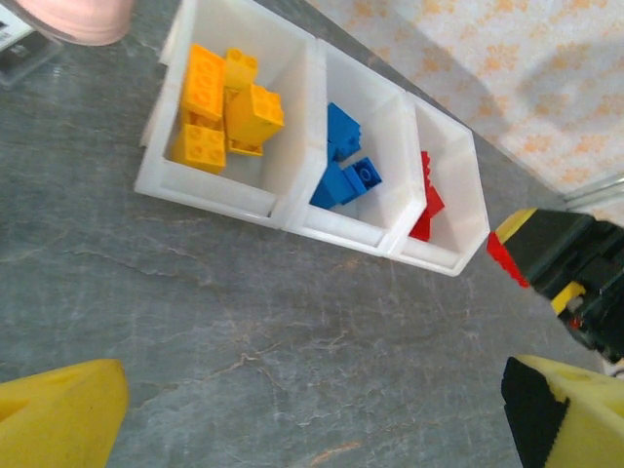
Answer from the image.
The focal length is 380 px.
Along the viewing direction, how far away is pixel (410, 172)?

Estimated at 37.9 centimeters.

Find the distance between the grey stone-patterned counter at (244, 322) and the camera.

31.5 centimeters.

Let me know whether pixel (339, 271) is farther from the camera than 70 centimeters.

No

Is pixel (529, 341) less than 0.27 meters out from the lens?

No

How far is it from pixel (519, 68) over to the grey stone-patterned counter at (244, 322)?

That's roughly 57.4 centimeters.

